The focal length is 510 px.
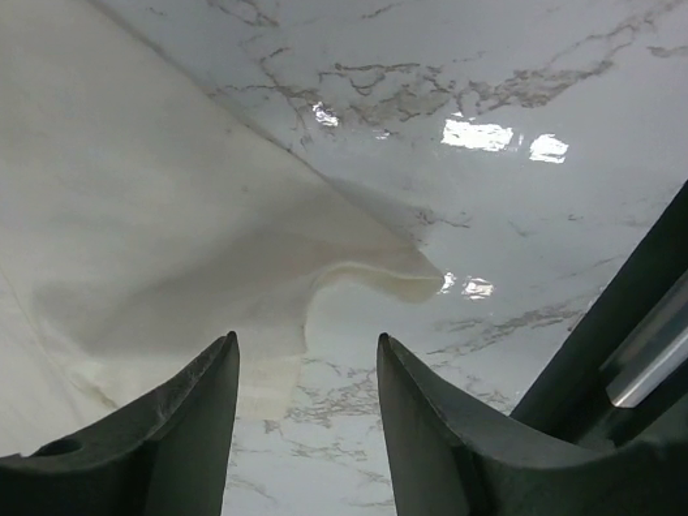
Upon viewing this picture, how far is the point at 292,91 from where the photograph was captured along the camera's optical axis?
147 millimetres

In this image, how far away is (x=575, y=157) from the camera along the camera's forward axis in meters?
0.156

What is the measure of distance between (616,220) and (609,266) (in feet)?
0.065

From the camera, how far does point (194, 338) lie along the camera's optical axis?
21.7 centimetres

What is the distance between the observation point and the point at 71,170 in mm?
168

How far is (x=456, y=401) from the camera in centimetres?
9.4

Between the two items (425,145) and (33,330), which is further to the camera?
(33,330)

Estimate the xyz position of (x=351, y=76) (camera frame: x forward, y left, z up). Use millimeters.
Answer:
(144, -2, 51)

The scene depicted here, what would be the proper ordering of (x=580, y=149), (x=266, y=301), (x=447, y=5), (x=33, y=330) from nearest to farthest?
(x=447, y=5) → (x=580, y=149) → (x=266, y=301) → (x=33, y=330)

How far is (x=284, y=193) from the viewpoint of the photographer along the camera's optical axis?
0.558 feet

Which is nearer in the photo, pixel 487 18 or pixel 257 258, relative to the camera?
pixel 487 18

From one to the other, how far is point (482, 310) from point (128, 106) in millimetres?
145

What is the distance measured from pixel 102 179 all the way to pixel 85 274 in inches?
1.98

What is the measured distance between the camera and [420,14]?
0.435 feet

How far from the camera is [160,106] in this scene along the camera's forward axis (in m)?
0.152

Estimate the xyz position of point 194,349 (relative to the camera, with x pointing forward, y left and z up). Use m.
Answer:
(0.220, 0.066, -0.040)

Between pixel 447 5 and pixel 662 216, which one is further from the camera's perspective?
pixel 662 216

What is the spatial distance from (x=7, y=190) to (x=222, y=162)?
0.083 metres

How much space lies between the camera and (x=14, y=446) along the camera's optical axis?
0.303m

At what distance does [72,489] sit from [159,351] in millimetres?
193

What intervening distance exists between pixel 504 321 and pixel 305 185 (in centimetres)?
9.7

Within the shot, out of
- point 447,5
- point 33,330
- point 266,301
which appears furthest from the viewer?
point 33,330

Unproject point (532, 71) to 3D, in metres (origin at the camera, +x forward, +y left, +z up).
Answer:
(0.141, -0.050, 0.050)
